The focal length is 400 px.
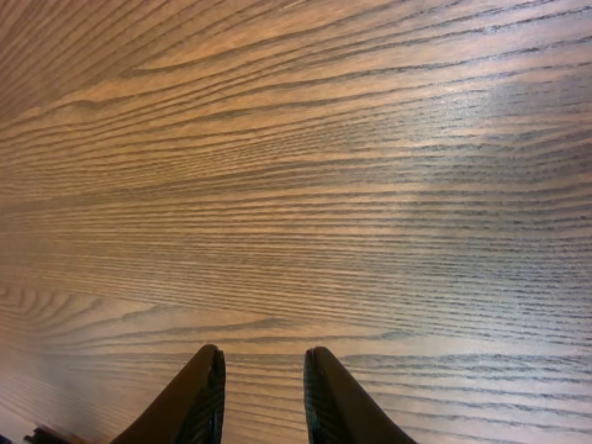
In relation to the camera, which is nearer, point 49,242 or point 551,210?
point 551,210

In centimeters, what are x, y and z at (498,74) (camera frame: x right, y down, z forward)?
(7.6, -5.5, 15.5)

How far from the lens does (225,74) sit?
0.210 meters

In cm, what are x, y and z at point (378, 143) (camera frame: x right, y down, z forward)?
(3.6, -3.5, 18.4)

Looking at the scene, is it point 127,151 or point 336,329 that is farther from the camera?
point 127,151

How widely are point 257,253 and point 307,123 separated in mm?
82

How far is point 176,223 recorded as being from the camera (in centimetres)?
26.0

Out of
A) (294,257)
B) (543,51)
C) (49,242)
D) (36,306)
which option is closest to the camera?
(543,51)

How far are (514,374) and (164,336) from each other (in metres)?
0.232

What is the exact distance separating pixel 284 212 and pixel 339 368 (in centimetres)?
14.4

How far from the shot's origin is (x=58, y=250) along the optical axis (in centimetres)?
34.4

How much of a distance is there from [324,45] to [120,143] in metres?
0.159

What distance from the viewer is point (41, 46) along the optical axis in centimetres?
27.5

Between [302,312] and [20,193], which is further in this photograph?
[20,193]

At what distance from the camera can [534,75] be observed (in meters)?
0.151

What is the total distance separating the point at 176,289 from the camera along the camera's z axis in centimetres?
28.0

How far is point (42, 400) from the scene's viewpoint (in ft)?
1.516

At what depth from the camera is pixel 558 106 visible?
15.0 centimetres

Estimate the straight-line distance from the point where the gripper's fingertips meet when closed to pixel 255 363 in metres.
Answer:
0.179

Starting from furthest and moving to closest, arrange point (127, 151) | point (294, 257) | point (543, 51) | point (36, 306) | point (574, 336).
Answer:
point (36, 306)
point (127, 151)
point (294, 257)
point (574, 336)
point (543, 51)

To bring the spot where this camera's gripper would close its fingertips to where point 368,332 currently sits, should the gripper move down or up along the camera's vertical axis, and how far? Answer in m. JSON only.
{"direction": "down", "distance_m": 0.024}

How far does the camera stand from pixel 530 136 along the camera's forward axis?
157mm

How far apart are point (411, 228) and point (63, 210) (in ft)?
0.924

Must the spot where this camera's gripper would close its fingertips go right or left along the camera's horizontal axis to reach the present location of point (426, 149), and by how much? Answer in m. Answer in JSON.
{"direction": "right", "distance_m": 0.063}

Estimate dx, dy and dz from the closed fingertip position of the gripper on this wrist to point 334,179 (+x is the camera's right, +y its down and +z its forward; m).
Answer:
(0.027, -0.055, 0.104)

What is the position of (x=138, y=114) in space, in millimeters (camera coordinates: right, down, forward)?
(-101, -69, 248)

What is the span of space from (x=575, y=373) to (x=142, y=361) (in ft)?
0.971
